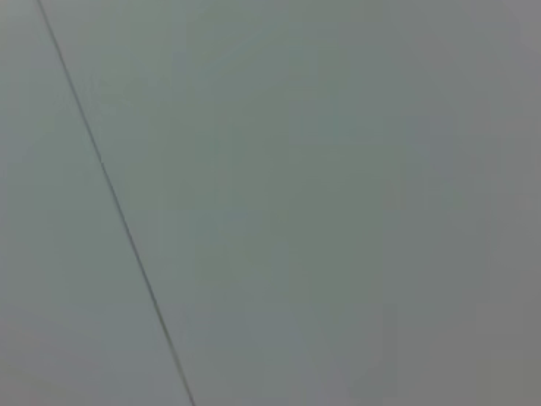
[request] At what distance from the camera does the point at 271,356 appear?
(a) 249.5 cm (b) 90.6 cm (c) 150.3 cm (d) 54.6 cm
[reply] (d) 54.6 cm
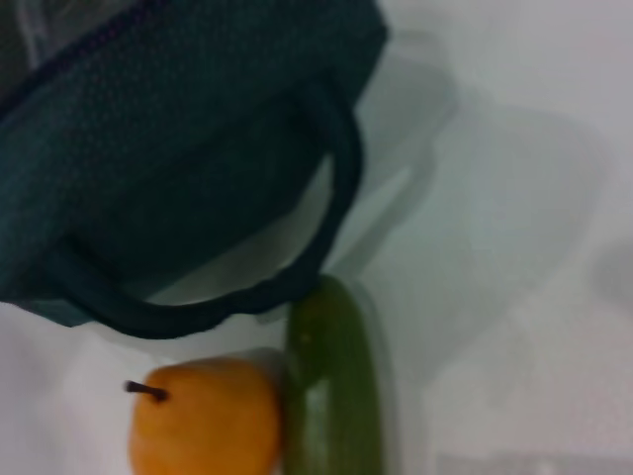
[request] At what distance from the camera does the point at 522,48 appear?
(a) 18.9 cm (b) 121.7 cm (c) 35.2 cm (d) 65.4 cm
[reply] (c) 35.2 cm
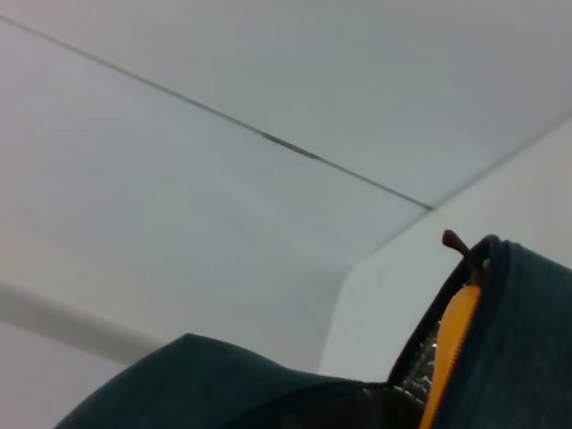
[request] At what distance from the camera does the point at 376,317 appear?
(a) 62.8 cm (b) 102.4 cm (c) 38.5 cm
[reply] (a) 62.8 cm
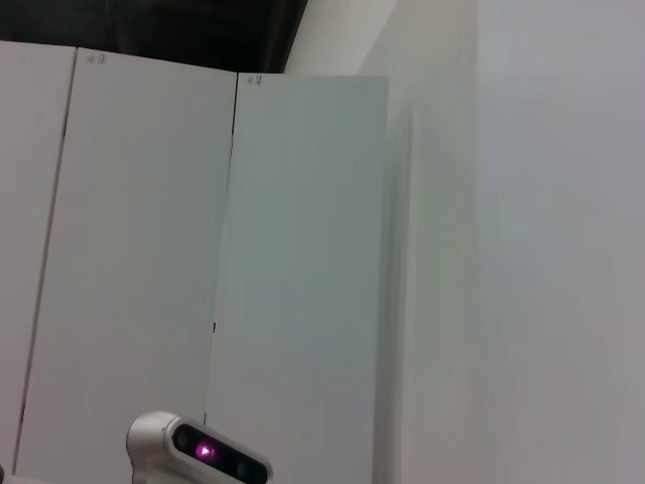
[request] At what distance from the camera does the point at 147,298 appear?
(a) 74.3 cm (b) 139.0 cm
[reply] (b) 139.0 cm
